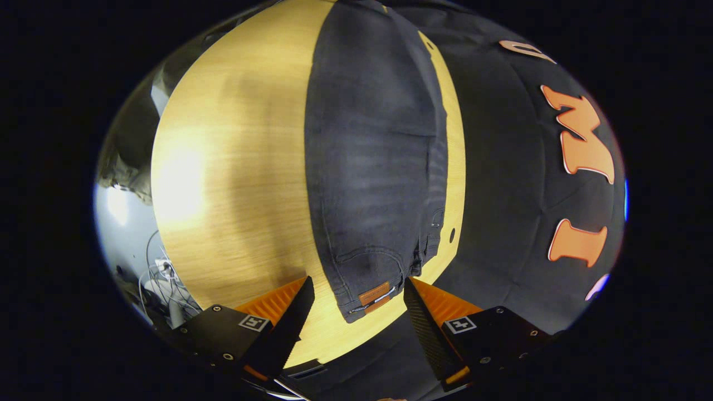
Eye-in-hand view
### What's the depth of the surface at [310, 114] in this frame? Tell me briefly.
Somewhere near 5.2 inches.

### Looking at this photo, what's the depth of the surface at [312, 181]? Tell me briefly.
5.7 inches or so.

### Of the surface at [281, 233] and the surface at [370, 313], which is a longer way from the camera? Tell me briefly.
The surface at [370, 313] is the more distant one.

### Camera-to-surface at [303, 130] range? Tell me briefly.
Depth: 5.3 inches.

### The surface at [314, 185] — depth? Tell me briefly.
About 5.7 inches.

### Depth reading at the surface at [269, 115]? Tell me briefly.
Approximately 4.4 inches.

### I need the actual distance from the surface at [314, 185] to the surface at [303, 130], not the on-screen one. Tell me briefly.
It comes to 2.2 inches.

### Next, the distance between the surface at [281, 233] and the surface at [370, 313]. Tell me briefly.
Best guess: 8.5 inches.

